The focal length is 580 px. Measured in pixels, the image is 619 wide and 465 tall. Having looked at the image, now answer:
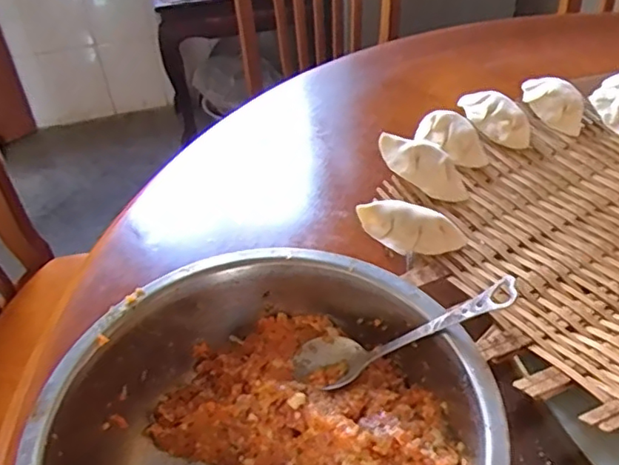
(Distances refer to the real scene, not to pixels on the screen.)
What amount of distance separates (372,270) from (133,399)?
0.556ft

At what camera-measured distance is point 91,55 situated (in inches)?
82.24

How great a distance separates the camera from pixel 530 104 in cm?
53.6

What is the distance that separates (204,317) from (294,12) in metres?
1.143

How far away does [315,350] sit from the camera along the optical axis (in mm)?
379

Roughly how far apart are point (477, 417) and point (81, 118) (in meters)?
2.098

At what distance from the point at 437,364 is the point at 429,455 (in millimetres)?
54

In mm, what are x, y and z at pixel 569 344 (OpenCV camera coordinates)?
(156, 67, 347)

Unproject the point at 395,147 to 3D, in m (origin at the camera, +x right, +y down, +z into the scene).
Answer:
(0.068, -0.068, 0.464)

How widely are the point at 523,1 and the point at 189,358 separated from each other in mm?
1836

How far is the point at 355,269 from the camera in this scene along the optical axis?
14.52 inches

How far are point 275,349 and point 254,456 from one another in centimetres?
6.7

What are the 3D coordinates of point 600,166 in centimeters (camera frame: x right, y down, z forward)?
(24.6, -5.6, 49.1)

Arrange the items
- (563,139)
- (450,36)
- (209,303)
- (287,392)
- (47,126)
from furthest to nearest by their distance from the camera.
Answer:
(47,126) > (450,36) > (563,139) > (209,303) > (287,392)

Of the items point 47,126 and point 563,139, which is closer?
point 563,139

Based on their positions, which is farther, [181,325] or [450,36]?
[450,36]

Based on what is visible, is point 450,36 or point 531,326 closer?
point 531,326

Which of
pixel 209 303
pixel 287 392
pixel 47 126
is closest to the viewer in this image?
pixel 287 392

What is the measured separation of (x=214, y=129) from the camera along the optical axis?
26.29 inches

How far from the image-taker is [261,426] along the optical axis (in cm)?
34.8

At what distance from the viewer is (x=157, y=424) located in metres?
0.365

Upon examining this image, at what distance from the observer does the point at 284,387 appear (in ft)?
1.146

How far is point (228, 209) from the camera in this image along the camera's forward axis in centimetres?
78.8
